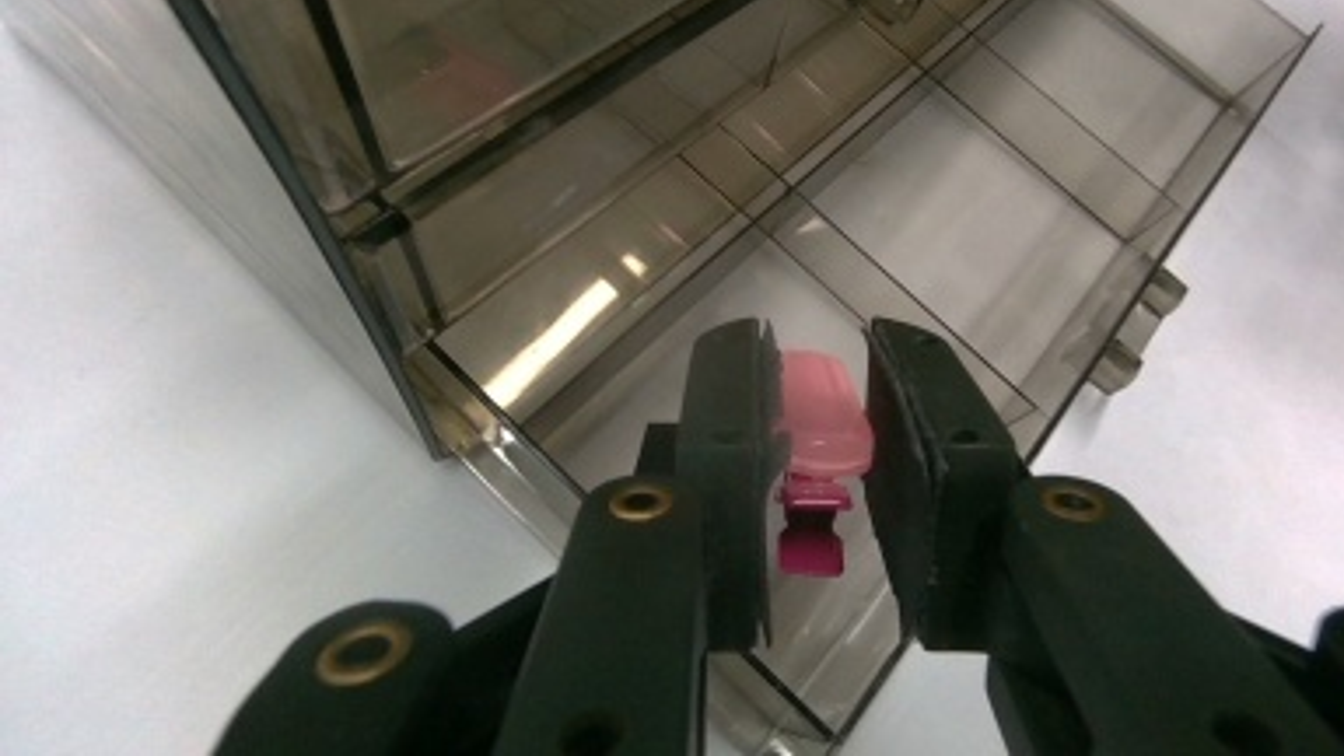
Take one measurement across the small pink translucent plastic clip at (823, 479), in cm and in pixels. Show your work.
Real span ≈ 2.7 cm
Edge pixels: (819, 576), (830, 359)
Span in pixels = √((830 − 819)² + (576 − 359)²) = 217 px
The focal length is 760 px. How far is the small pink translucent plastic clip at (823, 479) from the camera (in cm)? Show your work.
Depth = focal length × real span ÷ span in pixels = 760 × 2.7 ÷ 217 = 9.5 cm
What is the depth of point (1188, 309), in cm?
18.8
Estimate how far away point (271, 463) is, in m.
0.130
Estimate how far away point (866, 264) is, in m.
0.173
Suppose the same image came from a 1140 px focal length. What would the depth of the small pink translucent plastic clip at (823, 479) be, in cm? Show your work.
Depth = focal length × real span ÷ span in pixels = 1140 × 2.7 ÷ 217 = 14.2 cm
